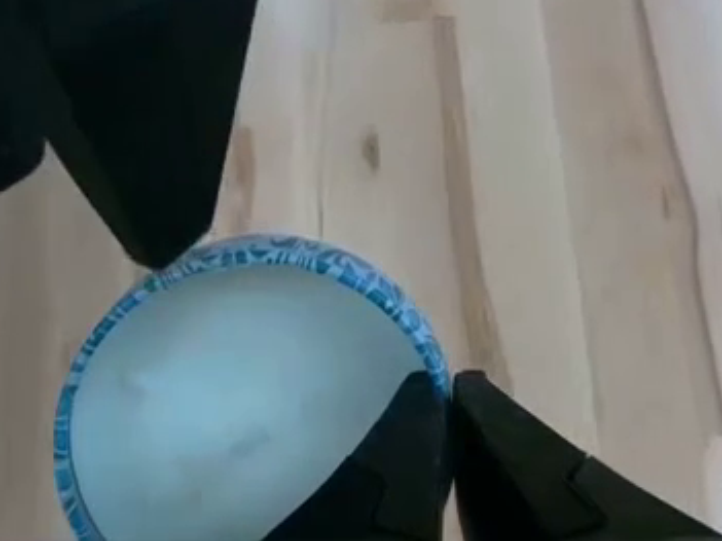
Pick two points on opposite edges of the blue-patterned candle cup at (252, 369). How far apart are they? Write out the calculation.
Real span ≈ 5.9 cm
Edges: (67, 515), (378, 272)
Span in the image = sqrt((378 - 67)^2 + (515 - 272)^2) = 395 px
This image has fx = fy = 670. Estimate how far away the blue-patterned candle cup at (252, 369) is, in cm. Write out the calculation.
Distance = focal length * real span / span in the image = 670 * 5.9 / 395 = 10.0 cm
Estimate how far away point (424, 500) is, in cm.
6.6
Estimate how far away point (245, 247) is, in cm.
10.4
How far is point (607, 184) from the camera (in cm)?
32.0
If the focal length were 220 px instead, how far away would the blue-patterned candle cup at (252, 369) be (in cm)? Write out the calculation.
Distance = focal length * real span / span in the image = 220 * 5.9 / 395 = 3.3 cm
